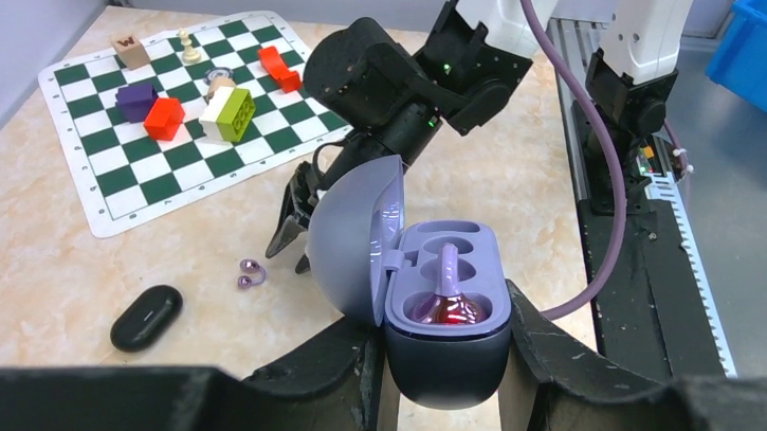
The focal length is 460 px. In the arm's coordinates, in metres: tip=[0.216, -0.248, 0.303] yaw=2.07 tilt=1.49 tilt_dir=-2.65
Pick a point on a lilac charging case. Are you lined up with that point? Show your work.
Lilac charging case: pixel (372, 257)
Spot straight below the gripper: (447, 290)
Offset right in the image: about -0.016 m
Offset up in the image: about -0.022 m, after correcting for the viewing angle (in raw pixels, the point is above the landing spot)
Image right, in the arm's axes = (cos(yaw), sin(yaw)) = (cos(2.07), sin(2.07)) = (-0.479, 0.878)
Image up, in the arm's axes = (-sin(yaw), cos(yaw)) = (-0.878, -0.479)
Move = offset right * image right + offset up * image up = -0.016 * (-0.479, 0.878) + (-0.022) * (-0.878, -0.479) = (0.027, -0.004) m
New position = tip + move = (0.216, -0.248) + (0.027, -0.004) = (0.243, -0.252) m
Length of the move = sqrt(0.027^2 + (-0.004)^2) = 0.027 m
Lined up (within 0.02 m)? 0.027 >= 0.02, so no
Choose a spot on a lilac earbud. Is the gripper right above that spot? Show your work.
Lilac earbud: pixel (251, 267)
Spot straight below the gripper: (447, 290)
Offset right in the image: about -0.192 m
Offset up in the image: about 0.167 m
Image right, in the arm's axes = (cos(yaw), sin(yaw)) = (cos(2.07), sin(2.07)) = (-0.479, 0.878)
Image up, in the arm's axes = (-sin(yaw), cos(yaw)) = (-0.878, -0.479)
Move = offset right * image right + offset up * image up = -0.192 * (-0.479, 0.878) + 0.167 * (-0.878, -0.479) = (-0.055, -0.249) m
New position = tip + move = (0.216, -0.248) + (-0.055, -0.249) = (0.161, -0.497) m
Length of the move = sqrt((-0.055)^2 + (-0.249)^2) = 0.255 m
Lined up (within 0.02 m)? 0.255 >= 0.02, so no
